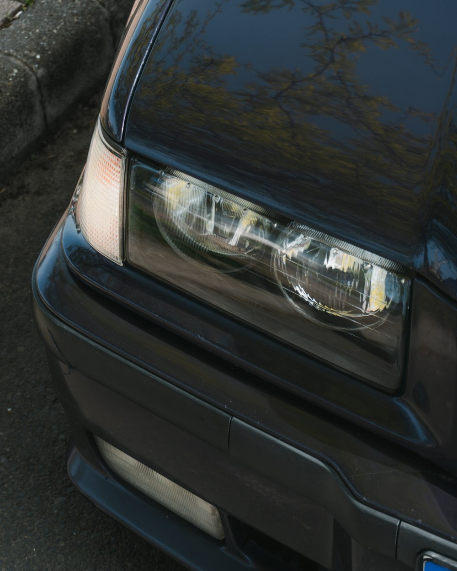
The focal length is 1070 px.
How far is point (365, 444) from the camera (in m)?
1.211
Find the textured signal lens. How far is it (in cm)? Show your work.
Pixel: (102, 198)
Endpoints: (98, 119), (104, 255)
Span in pixels = √((104 - 98)² + (255 - 119)²) = 136 px
Physical span ≈ 17.2 cm
Depth = focal length · physical span / span in pixels = 1070 · 17.2 / 136 = 135.3 cm
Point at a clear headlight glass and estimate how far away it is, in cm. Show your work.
Pixel: (271, 272)
Endpoints: (129, 196), (403, 342)
Span in pixels = √((403 - 129)² + (342 - 196)²) = 310 px
Physical span ≈ 36.1 cm
Depth = focal length · physical span / span in pixels = 1070 · 36.1 / 310 = 124.6 cm
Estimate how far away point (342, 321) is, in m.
1.226
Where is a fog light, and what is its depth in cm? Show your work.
Pixel: (162, 490)
Endpoints: (96, 441), (223, 530)
Span in pixels = √((223 - 96)² + (530 - 441)²) = 155 px
Physical span ≈ 21.3 cm
Depth = focal length · physical span / span in pixels = 1070 · 21.3 / 155 = 147.0 cm
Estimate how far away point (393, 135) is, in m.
1.229
